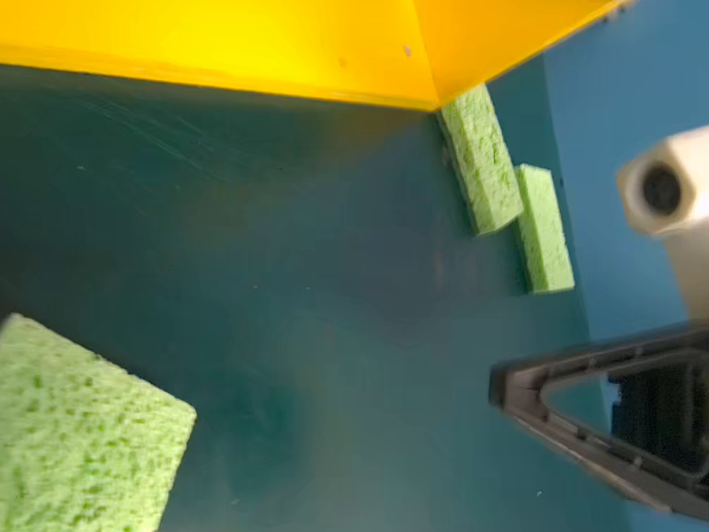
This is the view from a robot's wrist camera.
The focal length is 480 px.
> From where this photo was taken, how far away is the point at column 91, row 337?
I'd estimate 16cm.
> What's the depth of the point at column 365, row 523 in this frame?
It's about 25cm away.
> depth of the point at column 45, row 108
The camera is 17cm from the point at column 45, row 108.
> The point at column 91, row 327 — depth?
Close to 16cm.
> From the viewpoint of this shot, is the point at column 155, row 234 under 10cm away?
No.
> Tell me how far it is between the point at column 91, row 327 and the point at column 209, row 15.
Approximately 15cm.
